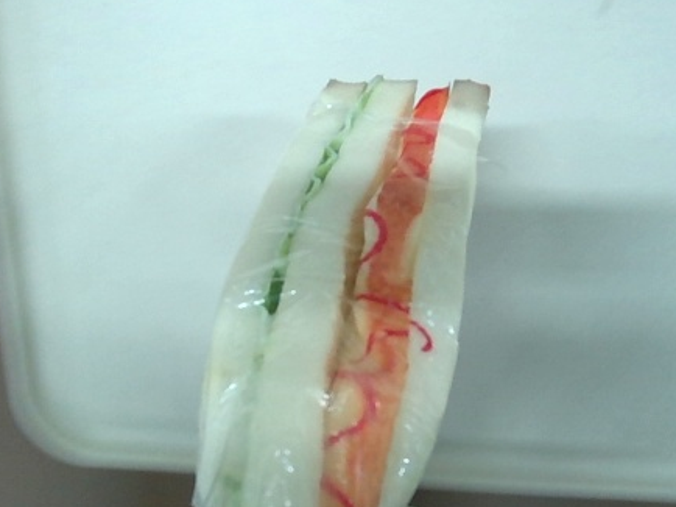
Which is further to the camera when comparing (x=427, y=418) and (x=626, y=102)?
(x=626, y=102)

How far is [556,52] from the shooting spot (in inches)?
9.15

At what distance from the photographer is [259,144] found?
0.25 metres

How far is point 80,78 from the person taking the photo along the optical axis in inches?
9.83

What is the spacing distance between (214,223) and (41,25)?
0.10 meters

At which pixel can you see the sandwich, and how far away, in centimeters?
(340, 356), 11.4 centimeters

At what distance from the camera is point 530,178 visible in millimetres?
245

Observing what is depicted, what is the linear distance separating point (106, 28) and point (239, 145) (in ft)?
0.22

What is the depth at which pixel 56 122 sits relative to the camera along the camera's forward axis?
10.03 inches

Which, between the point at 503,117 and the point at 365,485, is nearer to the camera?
the point at 365,485

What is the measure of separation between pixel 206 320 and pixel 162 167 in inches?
2.71

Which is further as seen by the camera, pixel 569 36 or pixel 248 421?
pixel 569 36

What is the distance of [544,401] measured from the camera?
0.27 m

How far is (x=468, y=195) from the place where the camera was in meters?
0.14

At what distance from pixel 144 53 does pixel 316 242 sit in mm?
158

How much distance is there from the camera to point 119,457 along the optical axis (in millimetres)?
292

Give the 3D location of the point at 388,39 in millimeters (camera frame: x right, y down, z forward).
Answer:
(20, -82, 236)

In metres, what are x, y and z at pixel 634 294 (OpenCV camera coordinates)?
(0.128, 0.017, 0.254)
